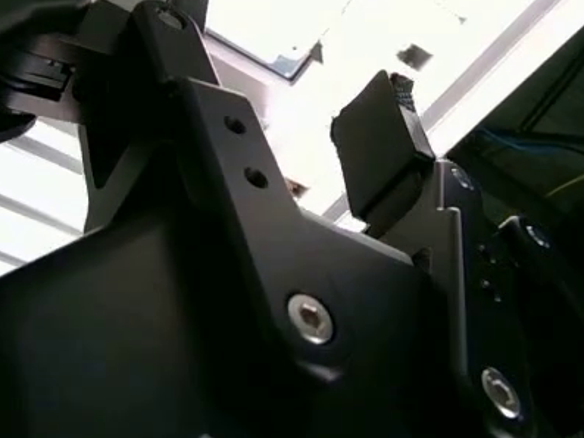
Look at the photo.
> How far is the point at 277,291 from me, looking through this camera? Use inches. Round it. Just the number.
3
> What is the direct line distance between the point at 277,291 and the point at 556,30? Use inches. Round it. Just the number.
7
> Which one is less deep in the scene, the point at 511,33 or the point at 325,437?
point at 325,437
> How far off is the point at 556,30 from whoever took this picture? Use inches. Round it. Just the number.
8
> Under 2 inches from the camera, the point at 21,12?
No.
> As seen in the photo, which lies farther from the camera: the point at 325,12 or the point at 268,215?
point at 325,12
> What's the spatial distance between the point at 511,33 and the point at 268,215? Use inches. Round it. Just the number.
7
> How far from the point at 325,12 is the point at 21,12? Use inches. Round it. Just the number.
5
